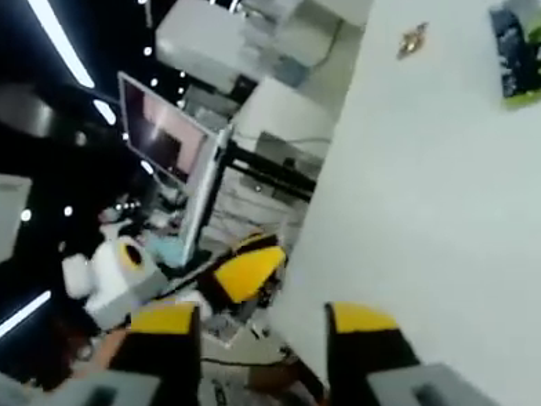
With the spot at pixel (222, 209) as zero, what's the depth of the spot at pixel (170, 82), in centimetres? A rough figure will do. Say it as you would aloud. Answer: Three hundred ten centimetres
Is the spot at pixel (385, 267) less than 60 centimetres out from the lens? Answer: Yes
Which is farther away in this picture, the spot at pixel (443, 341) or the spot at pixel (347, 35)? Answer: The spot at pixel (347, 35)
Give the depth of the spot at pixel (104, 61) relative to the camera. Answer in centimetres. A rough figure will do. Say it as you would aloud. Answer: Three hundred twenty centimetres
